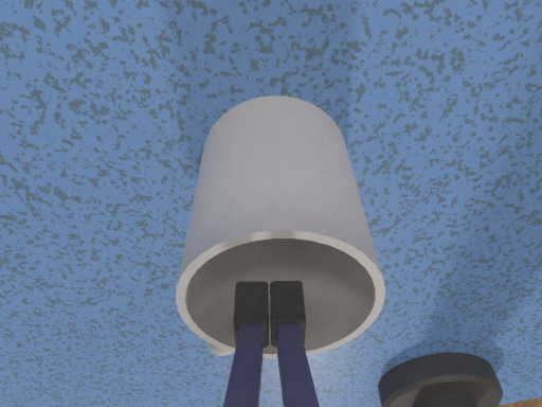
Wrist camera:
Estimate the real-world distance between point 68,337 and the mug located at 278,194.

23.4 centimeters

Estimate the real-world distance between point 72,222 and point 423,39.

18.4 centimeters

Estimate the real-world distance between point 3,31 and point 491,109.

19.5 centimeters

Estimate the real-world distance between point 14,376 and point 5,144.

22.1 centimeters

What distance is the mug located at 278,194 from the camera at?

12.2 centimeters

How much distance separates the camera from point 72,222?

21.5 centimeters

